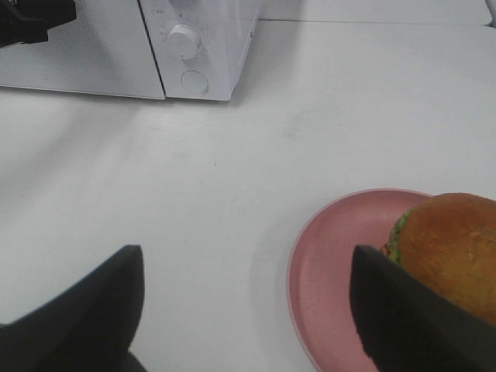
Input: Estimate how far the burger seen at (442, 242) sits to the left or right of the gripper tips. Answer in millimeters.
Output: 139 millimeters to the right
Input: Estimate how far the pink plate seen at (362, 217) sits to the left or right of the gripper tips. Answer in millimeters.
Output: 118 millimeters to the right
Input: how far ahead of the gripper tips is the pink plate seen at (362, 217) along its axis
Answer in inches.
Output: 9.5 inches
